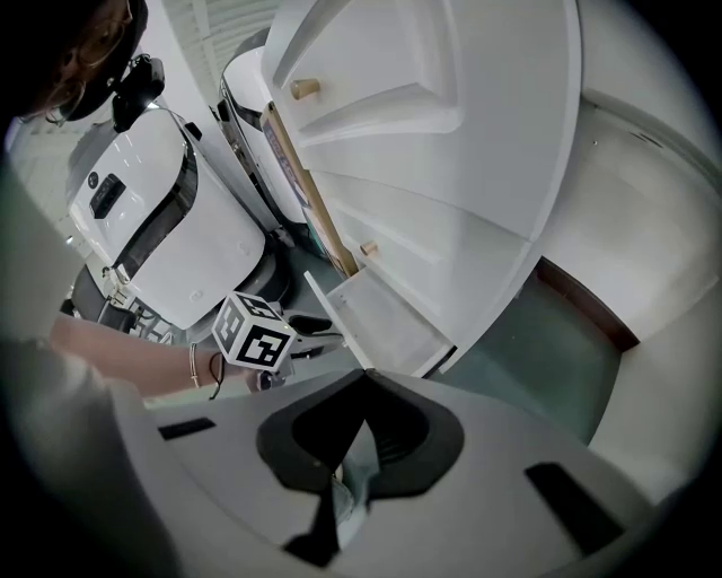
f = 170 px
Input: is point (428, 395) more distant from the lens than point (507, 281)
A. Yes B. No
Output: B. No
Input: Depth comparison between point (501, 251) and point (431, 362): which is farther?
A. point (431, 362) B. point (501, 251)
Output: A. point (431, 362)
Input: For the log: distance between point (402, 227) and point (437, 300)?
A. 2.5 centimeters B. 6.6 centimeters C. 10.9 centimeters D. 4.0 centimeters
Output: C. 10.9 centimeters
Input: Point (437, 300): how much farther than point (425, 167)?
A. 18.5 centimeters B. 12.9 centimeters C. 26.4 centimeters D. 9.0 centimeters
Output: B. 12.9 centimeters
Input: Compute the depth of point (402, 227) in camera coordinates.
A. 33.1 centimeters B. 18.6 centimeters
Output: B. 18.6 centimeters
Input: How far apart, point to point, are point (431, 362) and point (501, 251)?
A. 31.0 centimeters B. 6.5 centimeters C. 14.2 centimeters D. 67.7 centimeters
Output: A. 31.0 centimeters
